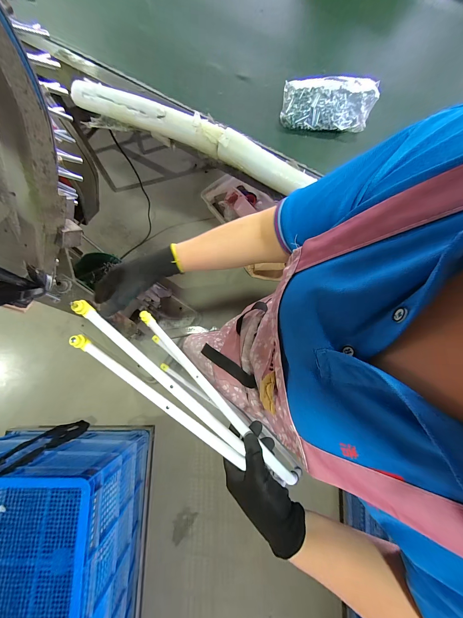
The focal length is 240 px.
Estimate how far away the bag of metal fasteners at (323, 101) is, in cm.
71.9
